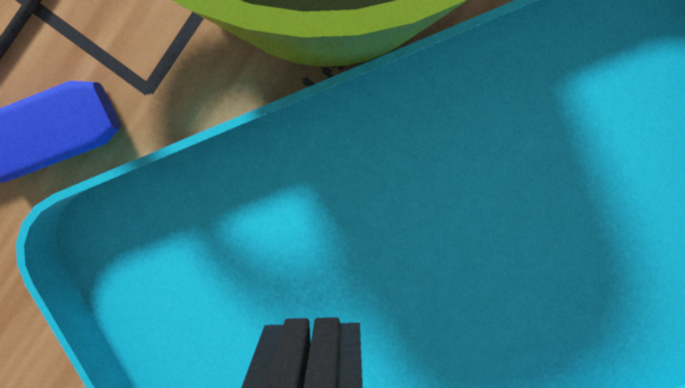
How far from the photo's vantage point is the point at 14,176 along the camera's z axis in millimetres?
135

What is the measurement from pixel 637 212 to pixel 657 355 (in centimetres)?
5.0

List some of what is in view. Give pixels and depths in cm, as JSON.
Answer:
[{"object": "USB stick", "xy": [54, 127], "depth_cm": 13.1}, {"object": "tray", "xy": [404, 217], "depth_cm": 14.3}]

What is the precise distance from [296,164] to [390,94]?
0.034 meters

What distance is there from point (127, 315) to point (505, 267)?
11.9 cm

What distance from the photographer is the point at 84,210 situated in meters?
0.141

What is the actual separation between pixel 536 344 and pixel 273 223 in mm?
93

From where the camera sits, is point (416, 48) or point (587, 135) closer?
point (416, 48)

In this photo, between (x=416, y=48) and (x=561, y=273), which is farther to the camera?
(x=561, y=273)

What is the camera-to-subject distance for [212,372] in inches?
6.05

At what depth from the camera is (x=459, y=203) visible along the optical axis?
143mm

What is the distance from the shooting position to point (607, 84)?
13.6cm

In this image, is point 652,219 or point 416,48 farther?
point 652,219

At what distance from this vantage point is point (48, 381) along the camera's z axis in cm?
15.7

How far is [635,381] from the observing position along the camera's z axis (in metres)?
0.157

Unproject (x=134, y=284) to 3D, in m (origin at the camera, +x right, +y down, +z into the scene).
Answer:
(-0.064, 0.028, 0.147)

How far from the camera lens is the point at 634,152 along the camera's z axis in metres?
0.140

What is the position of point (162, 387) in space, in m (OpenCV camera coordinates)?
(-0.059, 0.063, 0.154)
